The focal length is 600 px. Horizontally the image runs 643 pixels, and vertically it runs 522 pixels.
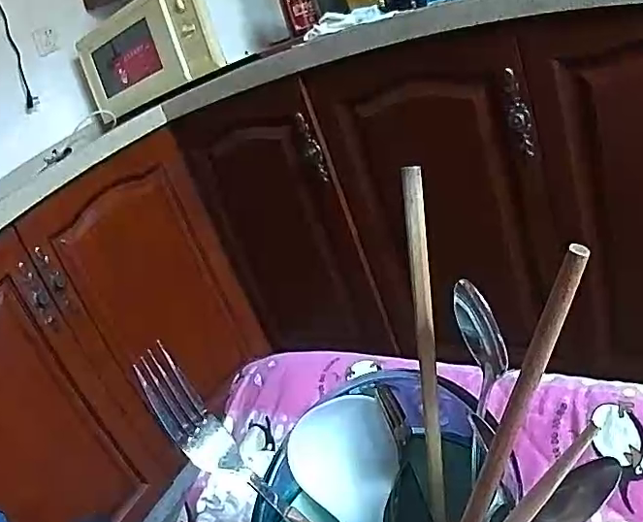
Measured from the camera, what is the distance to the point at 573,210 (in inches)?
35.22

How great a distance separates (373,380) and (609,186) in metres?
0.726

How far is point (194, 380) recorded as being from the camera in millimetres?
1350

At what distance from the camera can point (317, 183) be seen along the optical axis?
1.173 metres

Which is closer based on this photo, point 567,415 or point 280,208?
point 567,415

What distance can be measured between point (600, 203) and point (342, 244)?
20.65 inches

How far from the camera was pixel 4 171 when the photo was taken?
1513 mm

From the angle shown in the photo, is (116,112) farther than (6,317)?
Yes

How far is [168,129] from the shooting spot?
131.7cm

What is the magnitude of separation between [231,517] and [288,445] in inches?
5.95

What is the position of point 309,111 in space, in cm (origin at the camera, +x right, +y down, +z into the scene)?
(-3.3, -27.9, 109.6)

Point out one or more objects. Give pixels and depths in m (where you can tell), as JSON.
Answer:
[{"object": "fork", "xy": [182, 400]}, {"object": "long wooden stick", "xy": [425, 332], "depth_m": 0.246}]

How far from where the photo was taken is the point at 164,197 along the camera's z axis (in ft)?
4.292

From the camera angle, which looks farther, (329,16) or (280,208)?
(280,208)

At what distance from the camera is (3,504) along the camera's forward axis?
96.4 cm

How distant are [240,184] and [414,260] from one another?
1.081 metres

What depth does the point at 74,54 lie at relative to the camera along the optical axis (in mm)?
1675

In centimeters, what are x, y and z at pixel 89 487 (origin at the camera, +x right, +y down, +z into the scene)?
(-50.1, 42.0, 111.4)
